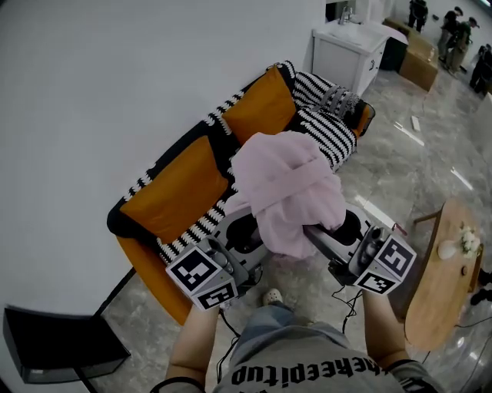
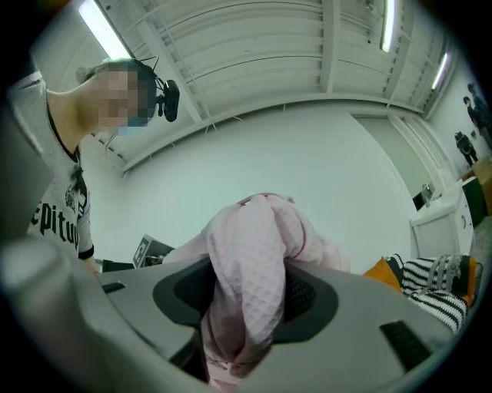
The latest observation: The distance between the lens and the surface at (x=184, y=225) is 105.5cm.
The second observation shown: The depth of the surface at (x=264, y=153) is 118.7cm.
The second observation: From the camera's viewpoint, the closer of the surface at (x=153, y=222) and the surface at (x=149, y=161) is the surface at (x=153, y=222).
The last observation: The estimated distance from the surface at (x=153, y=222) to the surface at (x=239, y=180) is 113.2cm.
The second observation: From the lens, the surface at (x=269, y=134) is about 127.9cm away.
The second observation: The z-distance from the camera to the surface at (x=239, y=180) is 112.2cm.
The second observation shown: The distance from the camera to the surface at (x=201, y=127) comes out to 146.3cm.
